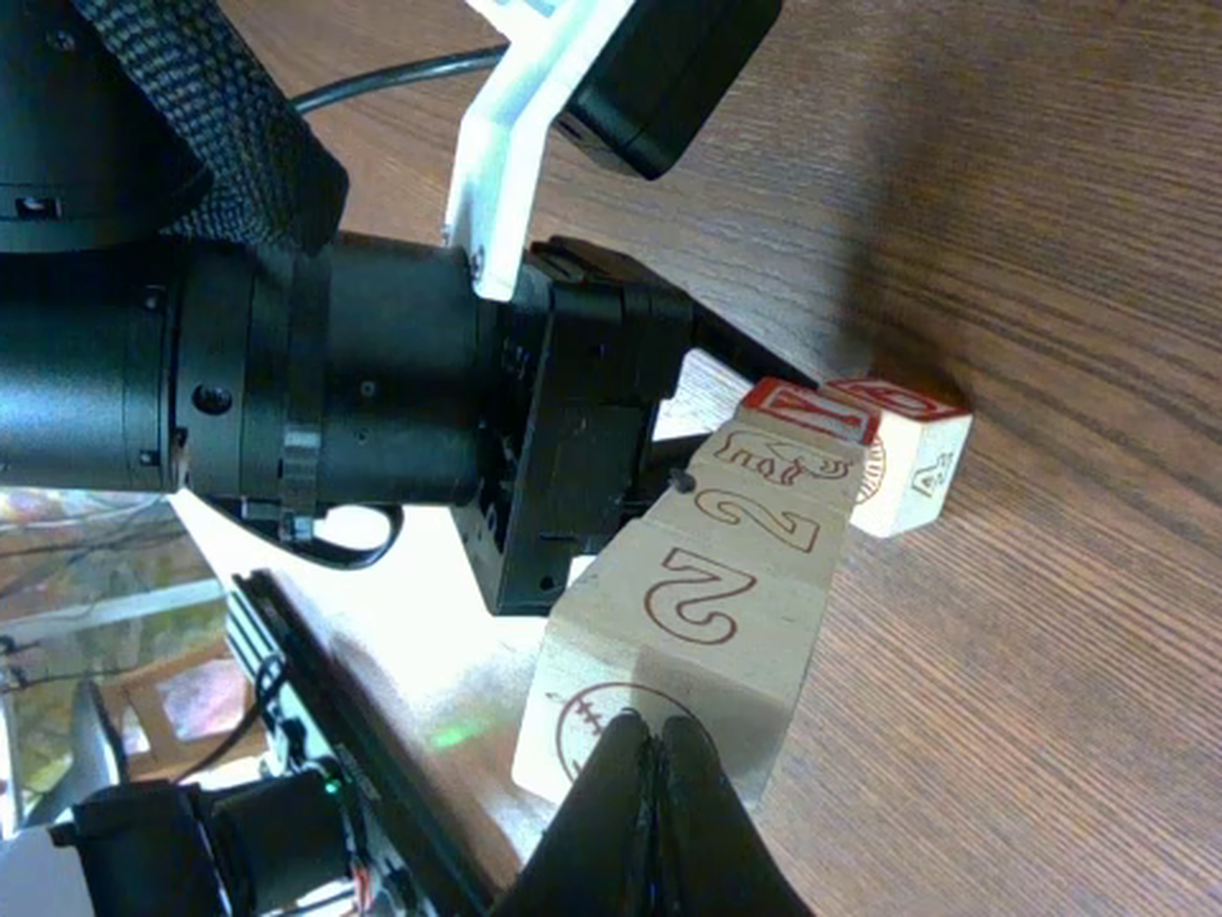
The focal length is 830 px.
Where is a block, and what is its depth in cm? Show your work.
Location: (910, 462)
Opposite edges: (892, 384), (925, 523)
Apparent span = √((925 - 892)² + (523 - 384)²) = 143 px
Physical span ≈ 3.5 cm
Depth = focal length · physical span / apparent span = 830 · 3.5 / 143 = 20.3 cm
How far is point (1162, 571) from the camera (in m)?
0.185
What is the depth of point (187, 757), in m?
1.711
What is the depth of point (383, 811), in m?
0.437
